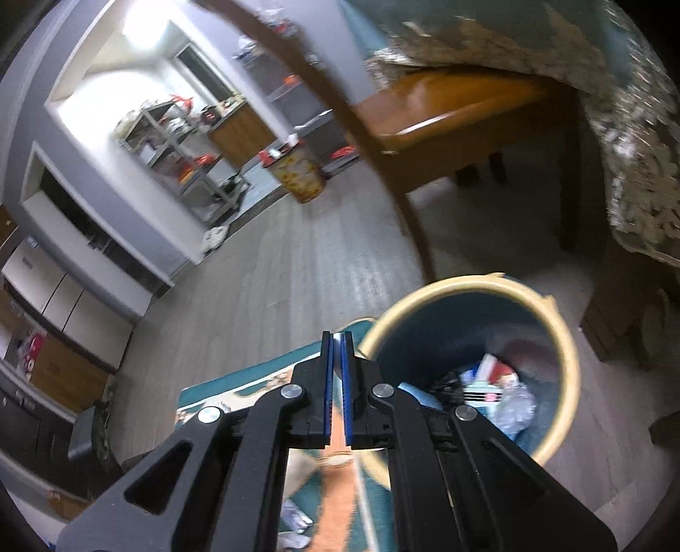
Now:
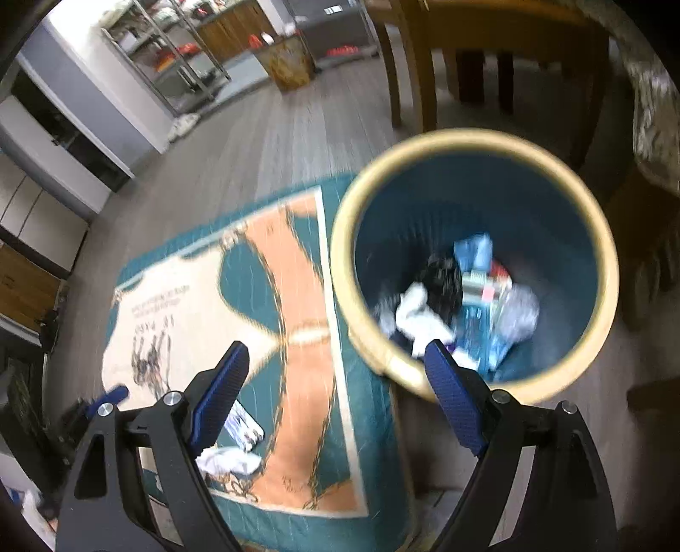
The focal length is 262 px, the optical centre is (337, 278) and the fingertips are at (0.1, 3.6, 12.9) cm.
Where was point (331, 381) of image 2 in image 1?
[355, 488]
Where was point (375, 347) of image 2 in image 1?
[378, 472]
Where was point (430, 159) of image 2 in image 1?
[426, 306]
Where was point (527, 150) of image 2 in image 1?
[504, 286]
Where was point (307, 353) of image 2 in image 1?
[338, 471]
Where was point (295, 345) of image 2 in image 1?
[329, 466]
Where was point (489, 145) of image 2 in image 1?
[470, 288]
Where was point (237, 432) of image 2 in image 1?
[291, 522]
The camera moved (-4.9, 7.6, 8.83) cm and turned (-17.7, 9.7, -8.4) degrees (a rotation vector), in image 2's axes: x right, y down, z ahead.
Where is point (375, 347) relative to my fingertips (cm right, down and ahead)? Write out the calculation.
Same point in image 1: (378, 472)
Lens distortion: noticeable, but triangulation still works here
Corrected for the turn = (378, 472) rotated by (17.7, -9.7, 8.4) degrees = (311, 367)
Shift in x = 311 − 375 = -64 px
Pixels from centre = 311 − 337 = -26 px
Depth = (focal length × move right − pixels from centre × move ahead) / shift = (262 × (-4.9) − (-26) × 8.83) / (-64) = (-1283.8 − (-229.58)) / (-64) = -1054.22 / (-64) = 16.5 cm
Right of the camera ≈ 2.5 cm
Down from the camera ≈ 4.5 cm
From the fingertips = (right, down, depth) − fingertips = (2.5, 4.5, 16.5) − (0.1, 3.6, 12.9) = (2.4, 0.9, 3.6) cm
Between the fingers? no
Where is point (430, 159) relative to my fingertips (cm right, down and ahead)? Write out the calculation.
Same point in image 1: (426, 306)
Lens distortion: too large to triangulate
Estimated depth ≈ 24.0 cm
Right of the camera ≈ 9.7 cm
Down from the camera ≈ -12.3 cm
From the fingertips = (right, down, depth) − fingertips = (9.7, -12.3, 24.0) − (0.1, 3.6, 12.9) = (9.6, -15.9, 11.1) cm
Between the fingers? no
